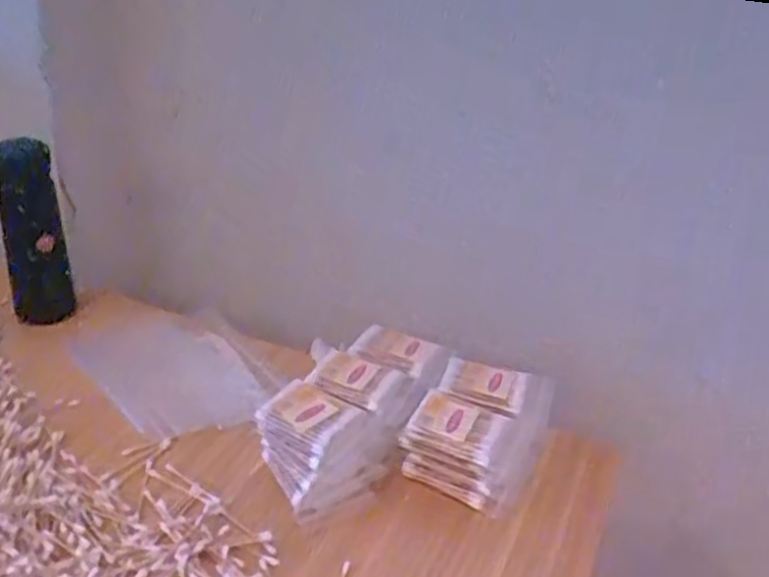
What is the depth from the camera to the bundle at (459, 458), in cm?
59.8
